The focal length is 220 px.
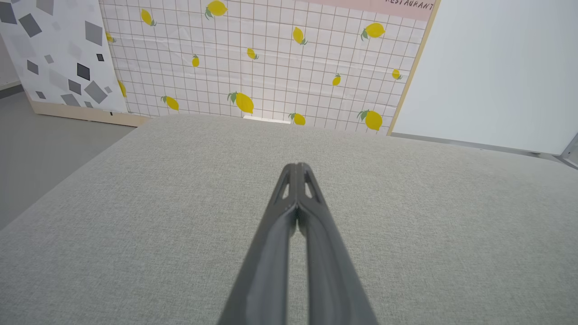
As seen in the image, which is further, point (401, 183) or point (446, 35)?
point (446, 35)

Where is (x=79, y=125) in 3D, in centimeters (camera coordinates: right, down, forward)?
(-107.4, -14.9, 109.7)

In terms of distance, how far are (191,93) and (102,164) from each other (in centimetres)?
72.5

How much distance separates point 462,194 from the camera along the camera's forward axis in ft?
1.088

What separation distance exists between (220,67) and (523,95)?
1.487 m

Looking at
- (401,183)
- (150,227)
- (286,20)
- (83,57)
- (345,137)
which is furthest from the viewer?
(83,57)

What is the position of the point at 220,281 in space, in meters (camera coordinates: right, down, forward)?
(-0.064, 0.122, 0.207)

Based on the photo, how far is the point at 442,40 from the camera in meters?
0.944

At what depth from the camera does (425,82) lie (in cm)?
104.7

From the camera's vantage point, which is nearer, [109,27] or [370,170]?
[370,170]

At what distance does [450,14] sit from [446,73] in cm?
25.0

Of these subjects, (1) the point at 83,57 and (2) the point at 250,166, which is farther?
(1) the point at 83,57

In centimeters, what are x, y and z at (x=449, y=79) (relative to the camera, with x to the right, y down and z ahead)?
(77.5, -35.8, 103.2)

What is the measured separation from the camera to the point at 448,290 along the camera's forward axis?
0.213 meters

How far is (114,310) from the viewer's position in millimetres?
178

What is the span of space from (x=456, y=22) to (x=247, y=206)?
1173mm

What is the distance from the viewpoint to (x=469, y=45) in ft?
3.106

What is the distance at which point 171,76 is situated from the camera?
0.951 m

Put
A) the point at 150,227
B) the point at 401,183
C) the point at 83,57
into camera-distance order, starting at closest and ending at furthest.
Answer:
the point at 150,227 → the point at 401,183 → the point at 83,57

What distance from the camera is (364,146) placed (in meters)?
0.431

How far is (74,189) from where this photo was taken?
11.55 inches

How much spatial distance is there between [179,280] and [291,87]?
85.5cm

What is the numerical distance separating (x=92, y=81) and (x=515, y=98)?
2.070m
